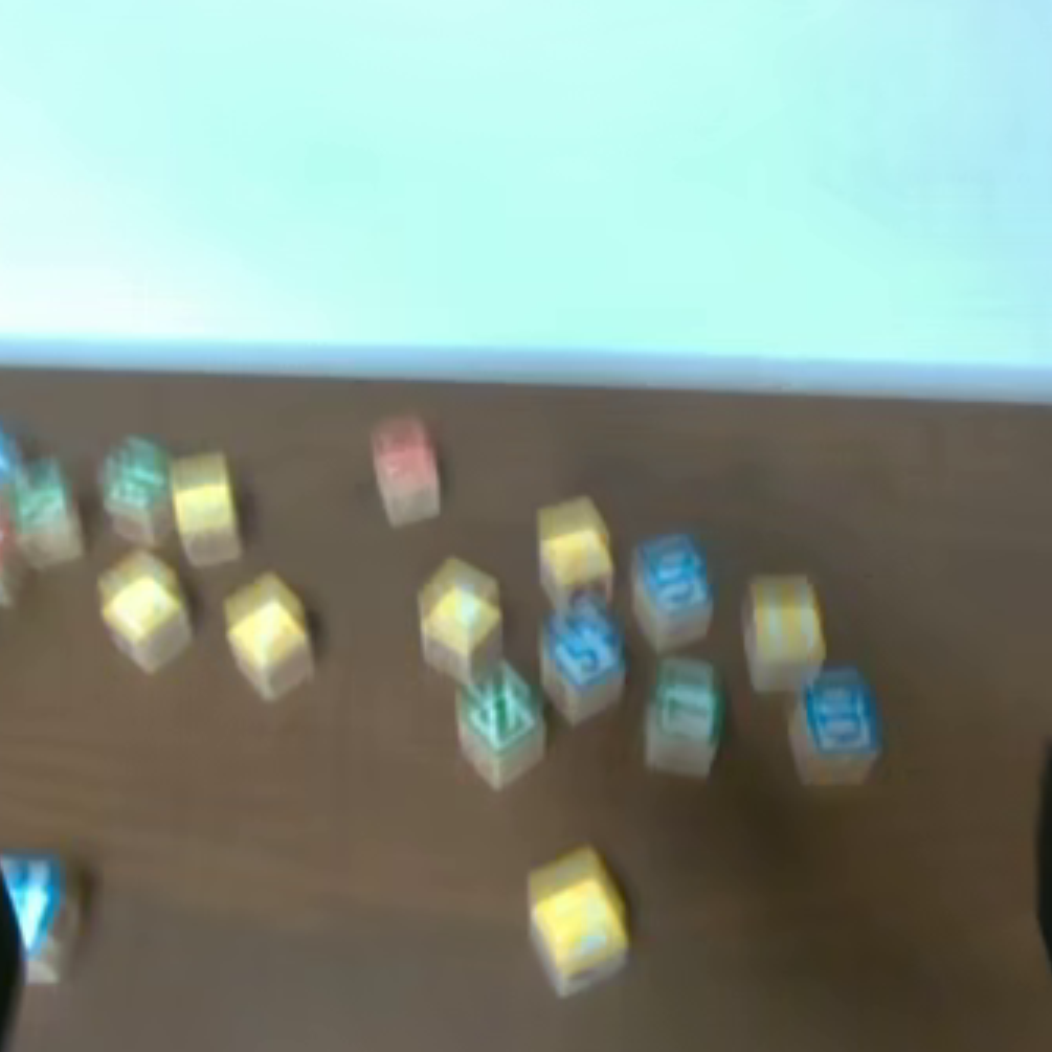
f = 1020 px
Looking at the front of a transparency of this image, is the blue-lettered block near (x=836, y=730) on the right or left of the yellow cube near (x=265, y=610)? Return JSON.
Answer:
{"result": "right"}
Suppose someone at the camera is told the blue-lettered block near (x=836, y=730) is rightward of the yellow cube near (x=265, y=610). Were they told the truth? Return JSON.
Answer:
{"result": "yes"}
